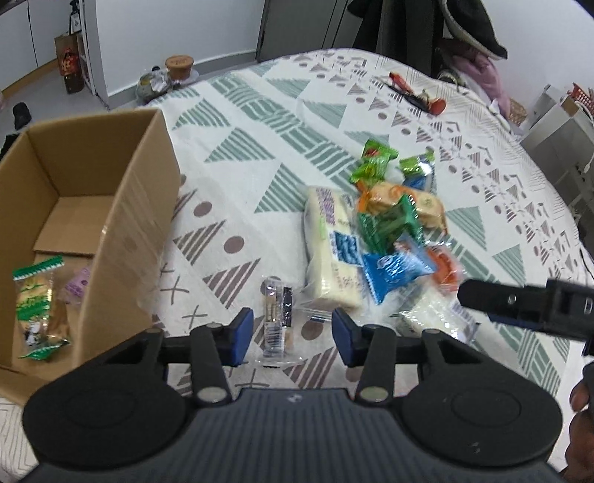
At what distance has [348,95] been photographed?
405 millimetres

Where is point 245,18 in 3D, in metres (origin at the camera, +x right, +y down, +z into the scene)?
(-0.265, -1.257, 1.116)

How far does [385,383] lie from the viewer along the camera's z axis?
0.208 ft

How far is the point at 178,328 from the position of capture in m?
0.187

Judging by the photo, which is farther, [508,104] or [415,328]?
[508,104]

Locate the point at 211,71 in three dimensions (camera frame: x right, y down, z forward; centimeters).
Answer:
(-45.3, -97.4, 125.6)

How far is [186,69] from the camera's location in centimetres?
99.9

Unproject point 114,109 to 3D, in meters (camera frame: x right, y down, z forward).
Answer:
(-0.846, -0.651, 0.981)

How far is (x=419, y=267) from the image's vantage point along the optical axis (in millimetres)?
220

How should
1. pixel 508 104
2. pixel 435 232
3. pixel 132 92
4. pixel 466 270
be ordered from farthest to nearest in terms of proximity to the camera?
pixel 132 92, pixel 508 104, pixel 435 232, pixel 466 270

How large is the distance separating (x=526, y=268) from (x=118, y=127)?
0.484 m

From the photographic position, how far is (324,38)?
42.18 inches

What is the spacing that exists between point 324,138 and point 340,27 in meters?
1.118

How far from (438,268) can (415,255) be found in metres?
0.029

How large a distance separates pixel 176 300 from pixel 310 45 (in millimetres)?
1448

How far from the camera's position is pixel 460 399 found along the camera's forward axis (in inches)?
1.98

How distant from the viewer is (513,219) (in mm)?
325

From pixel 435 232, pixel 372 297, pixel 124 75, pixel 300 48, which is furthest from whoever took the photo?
pixel 300 48

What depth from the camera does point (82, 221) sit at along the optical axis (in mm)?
207

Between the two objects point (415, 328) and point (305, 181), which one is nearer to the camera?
point (415, 328)

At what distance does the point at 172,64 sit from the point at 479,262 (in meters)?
1.331

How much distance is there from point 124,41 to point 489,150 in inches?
53.83

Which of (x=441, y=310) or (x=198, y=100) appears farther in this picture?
(x=198, y=100)
